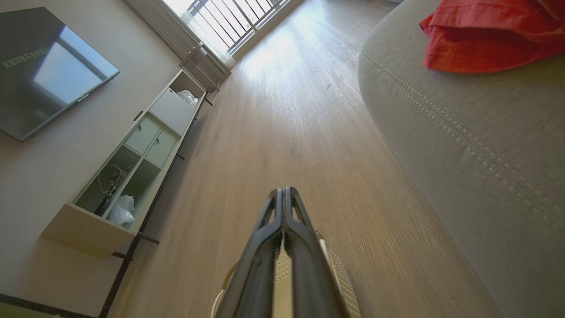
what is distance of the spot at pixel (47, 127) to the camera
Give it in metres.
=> 1.390
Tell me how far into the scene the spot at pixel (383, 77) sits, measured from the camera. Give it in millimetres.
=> 334
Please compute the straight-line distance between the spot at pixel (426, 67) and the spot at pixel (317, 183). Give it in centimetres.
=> 53.4
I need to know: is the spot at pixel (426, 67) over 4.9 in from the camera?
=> Yes.
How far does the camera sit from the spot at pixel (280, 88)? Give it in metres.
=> 1.516
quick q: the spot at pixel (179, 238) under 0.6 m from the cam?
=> No.
